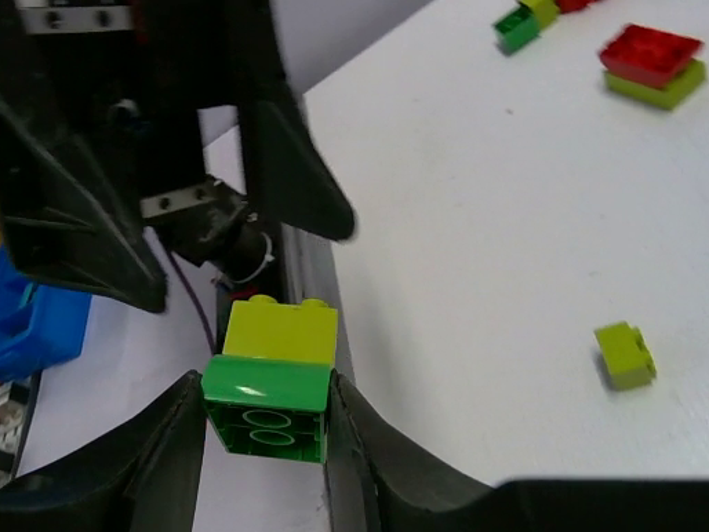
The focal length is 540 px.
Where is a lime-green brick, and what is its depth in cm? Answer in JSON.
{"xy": [629, 363], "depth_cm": 31.8}
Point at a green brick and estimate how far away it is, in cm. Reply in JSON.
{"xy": [519, 28], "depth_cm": 51.8}
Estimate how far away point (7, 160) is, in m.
0.20
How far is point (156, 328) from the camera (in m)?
0.70
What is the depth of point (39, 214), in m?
0.20
